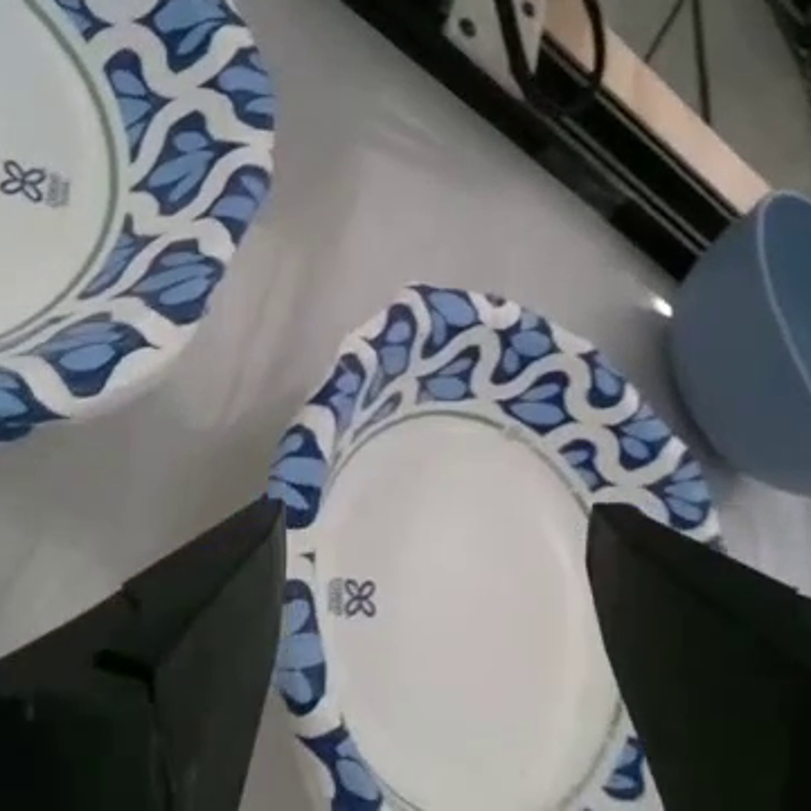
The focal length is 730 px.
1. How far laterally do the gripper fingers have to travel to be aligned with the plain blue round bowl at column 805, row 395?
16.0 centimeters to the right.
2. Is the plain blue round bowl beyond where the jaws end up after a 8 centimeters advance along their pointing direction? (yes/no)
Yes.
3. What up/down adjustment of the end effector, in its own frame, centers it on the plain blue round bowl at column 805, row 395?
3.8 centimeters down.
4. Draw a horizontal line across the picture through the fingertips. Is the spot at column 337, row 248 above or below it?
Above.
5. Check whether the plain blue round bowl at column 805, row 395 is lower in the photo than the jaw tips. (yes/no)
No.
